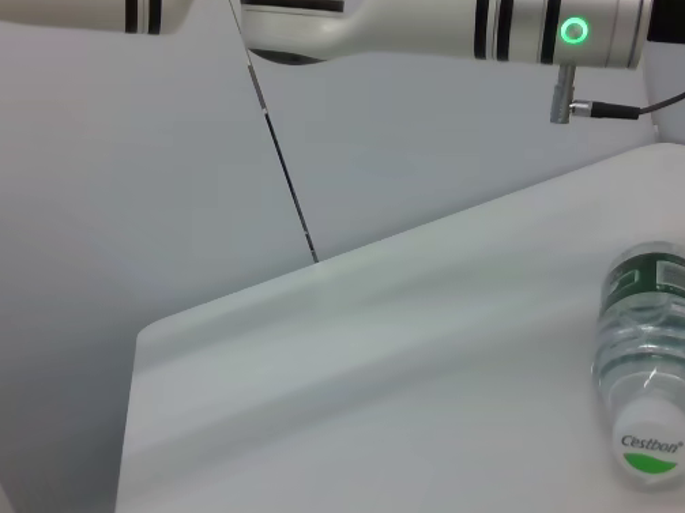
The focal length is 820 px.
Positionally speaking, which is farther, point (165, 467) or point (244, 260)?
point (244, 260)

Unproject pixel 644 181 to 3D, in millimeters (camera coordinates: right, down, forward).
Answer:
(290, -72, 792)

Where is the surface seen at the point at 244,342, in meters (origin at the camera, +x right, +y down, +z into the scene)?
(-0.085, 0.074, 0.711)

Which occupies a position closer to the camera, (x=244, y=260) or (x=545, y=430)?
(x=545, y=430)

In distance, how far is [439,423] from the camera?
47.9cm

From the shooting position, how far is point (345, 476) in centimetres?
45.6

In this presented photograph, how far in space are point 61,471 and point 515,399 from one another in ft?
1.94

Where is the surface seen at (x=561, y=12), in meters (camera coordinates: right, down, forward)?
(0.104, -0.116, 0.395)

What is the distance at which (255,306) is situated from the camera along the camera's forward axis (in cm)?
79.1

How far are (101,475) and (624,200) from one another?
24.07 inches

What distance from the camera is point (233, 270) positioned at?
862mm

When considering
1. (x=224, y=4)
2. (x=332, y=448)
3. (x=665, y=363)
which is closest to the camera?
(x=665, y=363)

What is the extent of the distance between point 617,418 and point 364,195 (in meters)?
0.53

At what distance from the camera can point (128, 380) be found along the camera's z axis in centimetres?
87.6

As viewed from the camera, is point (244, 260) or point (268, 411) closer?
point (268, 411)

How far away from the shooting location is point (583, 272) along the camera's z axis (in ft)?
2.06

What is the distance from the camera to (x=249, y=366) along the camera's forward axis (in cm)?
65.2

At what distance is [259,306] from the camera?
78.7 centimetres

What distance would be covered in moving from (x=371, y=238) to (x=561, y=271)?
279 millimetres

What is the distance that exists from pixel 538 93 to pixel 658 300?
19.94 inches

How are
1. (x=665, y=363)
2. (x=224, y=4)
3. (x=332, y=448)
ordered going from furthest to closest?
(x=224, y=4), (x=332, y=448), (x=665, y=363)

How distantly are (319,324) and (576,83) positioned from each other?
0.40 metres

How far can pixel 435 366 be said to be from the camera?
551mm
